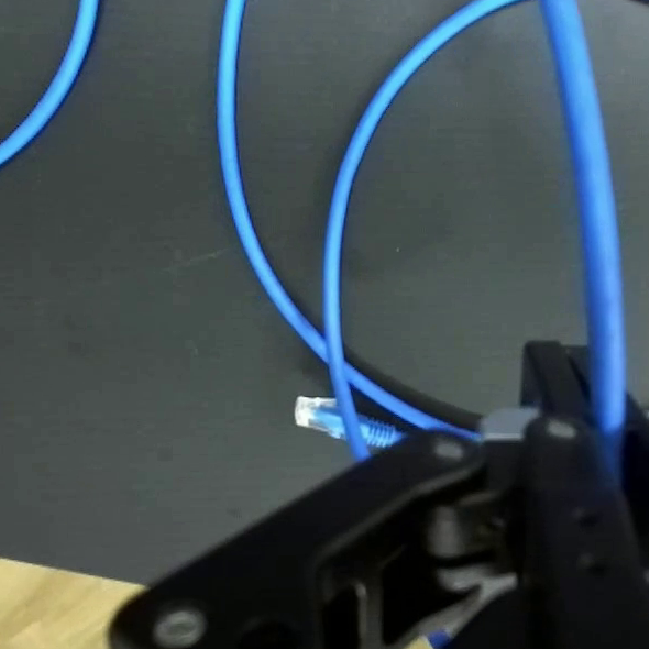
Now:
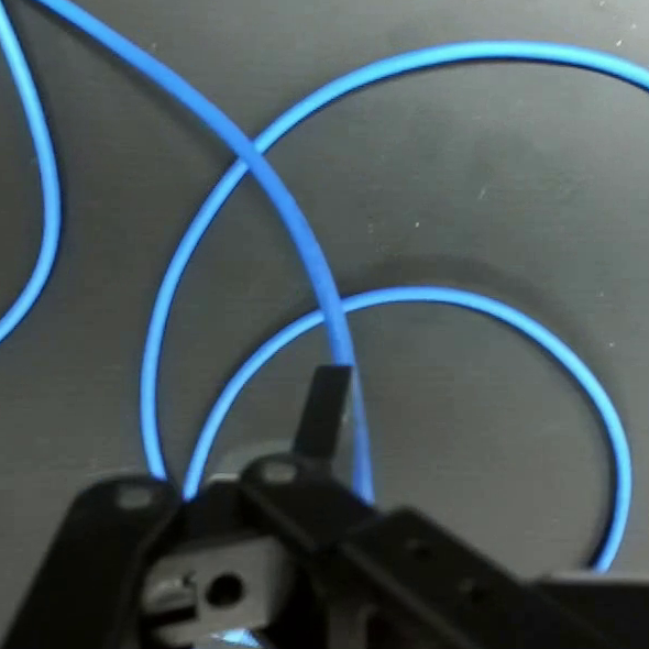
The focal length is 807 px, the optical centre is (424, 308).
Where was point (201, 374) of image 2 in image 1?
[285, 129]
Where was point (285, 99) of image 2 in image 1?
out of view
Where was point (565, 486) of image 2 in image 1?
out of view
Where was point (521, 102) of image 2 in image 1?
out of view
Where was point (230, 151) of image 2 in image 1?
out of view
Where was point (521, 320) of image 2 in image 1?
out of view
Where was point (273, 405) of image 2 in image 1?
[373, 158]
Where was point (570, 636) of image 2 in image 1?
on the gripper
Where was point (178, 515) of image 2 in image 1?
on the gripper
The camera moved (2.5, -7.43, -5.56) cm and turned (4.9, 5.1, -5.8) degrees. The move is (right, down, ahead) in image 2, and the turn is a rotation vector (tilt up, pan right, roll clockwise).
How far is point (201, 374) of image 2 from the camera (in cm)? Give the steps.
Match in image 1: (285, 129)
Lens distortion: small
Corrected for the turn = (285, 129) rotated by (-4.9, -5.1, 5.8) degrees = (228, 181)
Disparity in y = 181 − 374 = -193 px
Pixels from centre = 181 − 308 = -127 px
Depth = (focal length × move down − pixels from centre × move ahead) / disparity = (807 × (-7.43) − (-127) × (-5.56)) / (-193) = (-5996.01 − 706.12) / (-193) = -6702.13 / (-193) = 34.7 cm
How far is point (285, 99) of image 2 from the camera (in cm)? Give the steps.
Match in image 1: out of view, so can't triangulate
Depth ≈ 31.7 cm
